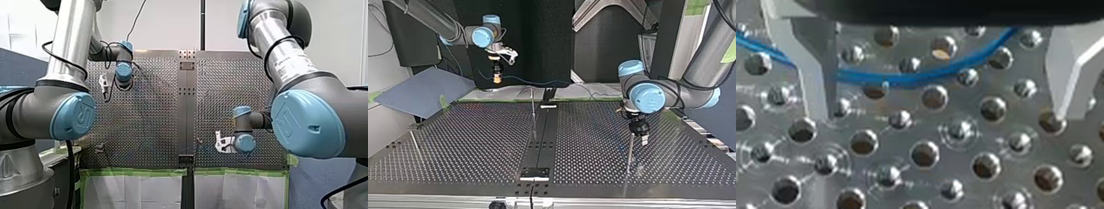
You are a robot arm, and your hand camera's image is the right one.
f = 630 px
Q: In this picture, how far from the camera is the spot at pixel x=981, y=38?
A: Looks like 22.3 cm.
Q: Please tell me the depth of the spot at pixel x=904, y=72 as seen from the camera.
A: 21.6 cm or so.
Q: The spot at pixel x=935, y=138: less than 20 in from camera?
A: Yes
